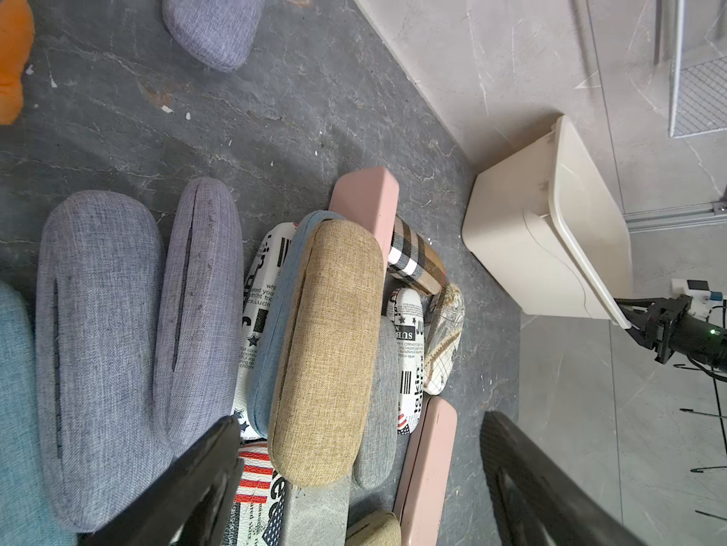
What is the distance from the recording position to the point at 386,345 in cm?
34.0

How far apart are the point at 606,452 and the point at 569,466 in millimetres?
81

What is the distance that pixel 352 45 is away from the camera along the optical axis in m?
0.378

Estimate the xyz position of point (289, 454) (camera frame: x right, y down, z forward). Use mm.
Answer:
(-42, 95, 176)

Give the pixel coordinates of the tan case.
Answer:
[328,340]

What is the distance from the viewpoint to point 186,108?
0.232 metres

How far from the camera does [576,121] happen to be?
52.6 cm

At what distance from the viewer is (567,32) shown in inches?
15.92

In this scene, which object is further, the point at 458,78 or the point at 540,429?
the point at 540,429

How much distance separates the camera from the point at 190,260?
0.181m

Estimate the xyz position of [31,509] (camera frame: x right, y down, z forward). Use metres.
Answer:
(-0.153, 0.102, 0.144)

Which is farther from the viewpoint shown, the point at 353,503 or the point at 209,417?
the point at 353,503

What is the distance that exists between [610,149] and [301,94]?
59.2 cm

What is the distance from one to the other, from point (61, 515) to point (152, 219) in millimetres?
143

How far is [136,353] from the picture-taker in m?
0.164

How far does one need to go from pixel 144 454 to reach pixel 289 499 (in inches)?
4.91

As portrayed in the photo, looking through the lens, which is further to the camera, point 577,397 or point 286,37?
point 577,397

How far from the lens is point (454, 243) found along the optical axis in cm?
54.6
